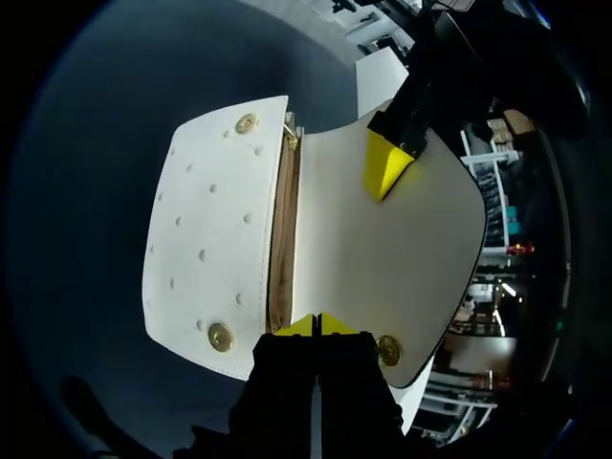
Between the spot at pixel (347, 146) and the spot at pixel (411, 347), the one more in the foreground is the spot at pixel (411, 347).
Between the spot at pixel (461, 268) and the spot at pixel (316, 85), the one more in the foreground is the spot at pixel (461, 268).
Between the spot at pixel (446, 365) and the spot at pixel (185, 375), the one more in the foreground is the spot at pixel (185, 375).
